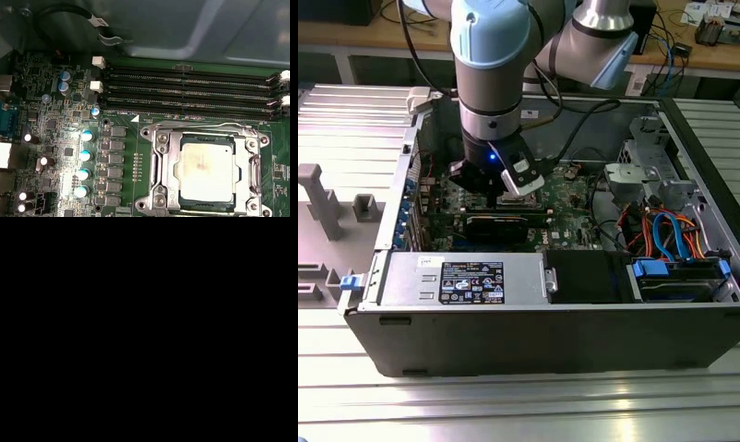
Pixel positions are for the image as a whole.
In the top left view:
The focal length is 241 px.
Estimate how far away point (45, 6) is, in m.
0.147
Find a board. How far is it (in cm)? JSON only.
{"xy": [66, 134], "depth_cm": 18.8}
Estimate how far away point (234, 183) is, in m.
0.178
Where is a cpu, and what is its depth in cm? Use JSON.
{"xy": [206, 172], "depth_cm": 17.8}
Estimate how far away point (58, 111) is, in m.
0.192
